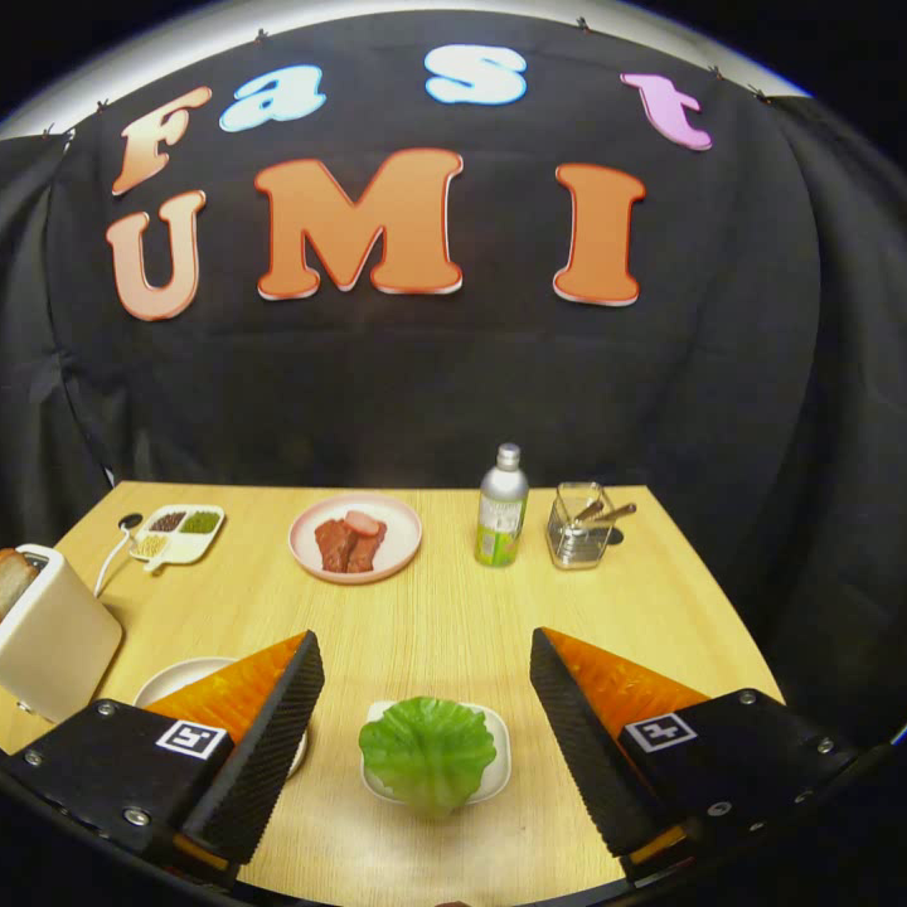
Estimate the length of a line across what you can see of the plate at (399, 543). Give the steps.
Physical size ≈ 22.0 cm
Opposite edges: (287, 538), (421, 538)
Size in pixels = 421 - 287 = 134 px
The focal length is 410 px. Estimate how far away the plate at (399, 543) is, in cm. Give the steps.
Distance = focal length * physical size / size in pixels = 410 * 22.0 / 134 = 67.3 cm
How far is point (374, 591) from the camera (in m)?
0.565
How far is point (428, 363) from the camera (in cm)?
74.5
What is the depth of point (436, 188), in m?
0.549
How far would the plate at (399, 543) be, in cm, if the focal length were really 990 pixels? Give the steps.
Distance = focal length * physical size / size in pixels = 990 * 22.0 / 134 = 162.5 cm
